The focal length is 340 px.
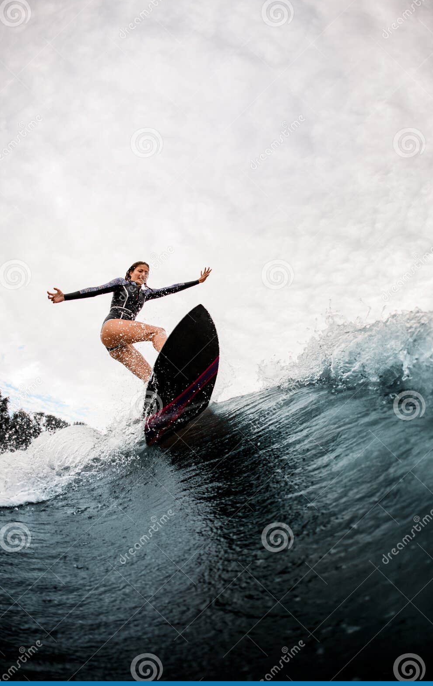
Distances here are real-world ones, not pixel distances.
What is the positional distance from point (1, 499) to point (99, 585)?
262 cm

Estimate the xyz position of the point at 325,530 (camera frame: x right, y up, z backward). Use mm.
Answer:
(674, -1167, -2067)

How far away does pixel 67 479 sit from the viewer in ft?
15.3

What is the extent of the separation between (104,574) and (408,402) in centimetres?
328

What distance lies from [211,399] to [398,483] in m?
3.74

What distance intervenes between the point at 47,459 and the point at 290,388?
415 centimetres

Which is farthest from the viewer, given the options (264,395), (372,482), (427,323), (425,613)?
(264,395)

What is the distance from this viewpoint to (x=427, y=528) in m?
1.89

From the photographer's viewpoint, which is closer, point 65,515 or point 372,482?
point 372,482

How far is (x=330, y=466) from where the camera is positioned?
112 inches

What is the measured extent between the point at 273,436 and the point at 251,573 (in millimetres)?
2201

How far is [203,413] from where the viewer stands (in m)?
6.44

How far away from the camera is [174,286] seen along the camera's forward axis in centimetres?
600

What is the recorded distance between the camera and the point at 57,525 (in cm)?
317

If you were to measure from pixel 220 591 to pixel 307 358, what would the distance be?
488 cm

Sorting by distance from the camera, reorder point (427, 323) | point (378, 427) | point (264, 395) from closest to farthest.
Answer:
point (378, 427) < point (427, 323) < point (264, 395)

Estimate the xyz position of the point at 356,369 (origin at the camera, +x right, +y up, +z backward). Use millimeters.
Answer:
(1987, -389, -4788)

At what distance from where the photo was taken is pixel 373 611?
4.84 ft

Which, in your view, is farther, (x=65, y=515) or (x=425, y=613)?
(x=65, y=515)

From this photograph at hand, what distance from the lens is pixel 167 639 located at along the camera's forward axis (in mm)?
1563

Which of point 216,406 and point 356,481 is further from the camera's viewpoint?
point 216,406

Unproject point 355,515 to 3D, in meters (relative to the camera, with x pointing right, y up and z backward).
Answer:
(0.89, -1.11, -2.13)

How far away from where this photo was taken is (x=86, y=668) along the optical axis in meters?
1.47
